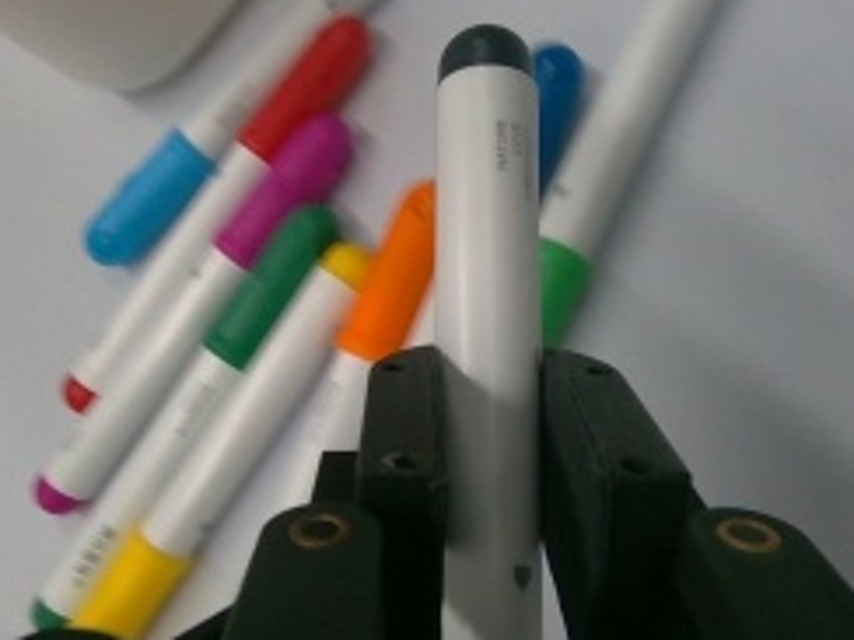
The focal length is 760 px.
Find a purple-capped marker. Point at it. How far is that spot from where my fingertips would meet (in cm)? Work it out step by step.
Where the fingertips would meet: pixel (472, 397), depth ≈ 11.2 cm
Purple-capped marker: pixel (306, 169), depth ≈ 20.4 cm
Ahead = object depth - fingertip depth = 20.4 - 11.2 = 9.2 cm
Right of the fingertips ≈ -3.7 cm
Down from the fingertips ≈ -5.6 cm
Straight-line distance = √(ahead² + right² + down²) = √(9.2² + (-3.7)² + (-5.6)²) = 11.4 cm
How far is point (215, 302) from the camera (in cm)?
20.7
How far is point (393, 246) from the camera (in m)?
0.185
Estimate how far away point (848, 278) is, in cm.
15.2
